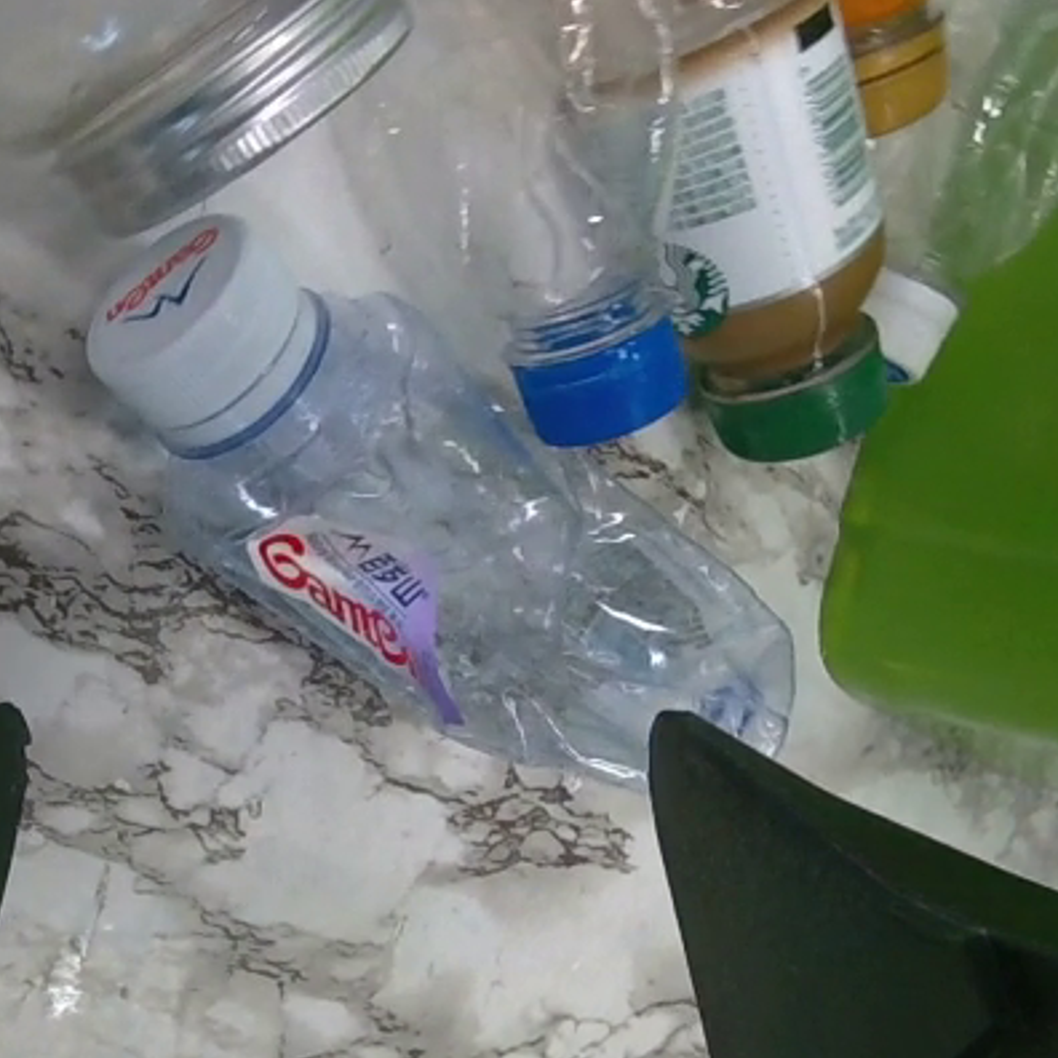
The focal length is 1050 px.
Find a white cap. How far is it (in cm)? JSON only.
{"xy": [204, 332], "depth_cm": 14.3}
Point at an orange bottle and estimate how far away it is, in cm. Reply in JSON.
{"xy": [899, 20], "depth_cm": 22.3}
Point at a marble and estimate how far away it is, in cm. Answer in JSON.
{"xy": [335, 968], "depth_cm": 22.9}
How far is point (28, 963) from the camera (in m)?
0.19
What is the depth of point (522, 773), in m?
0.25
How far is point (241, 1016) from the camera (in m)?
0.22
